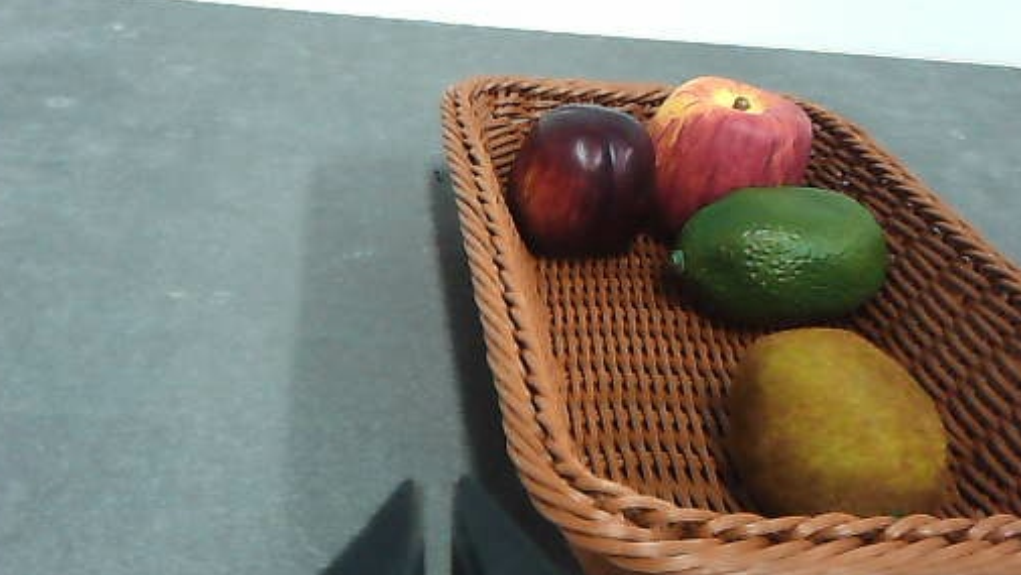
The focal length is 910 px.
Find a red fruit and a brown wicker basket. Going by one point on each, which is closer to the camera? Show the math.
Red fruit: at (727, 142), depth ≈ 37.7 cm
Brown wicker basket: at (586, 489), depth ≈ 20.7 cm
Depths: 20.7 < 37.7
Closer: brown wicker basket
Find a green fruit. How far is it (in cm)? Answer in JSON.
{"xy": [785, 253], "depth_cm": 33.9}
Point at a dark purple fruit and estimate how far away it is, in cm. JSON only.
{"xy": [580, 174], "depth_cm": 37.0}
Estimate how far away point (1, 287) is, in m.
0.356
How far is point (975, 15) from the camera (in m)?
0.749
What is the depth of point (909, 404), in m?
0.258
